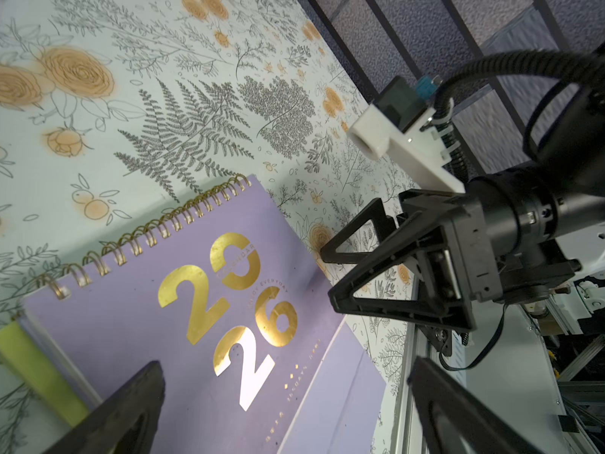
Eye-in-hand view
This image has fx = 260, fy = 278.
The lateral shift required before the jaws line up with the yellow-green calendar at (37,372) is 4 in left.
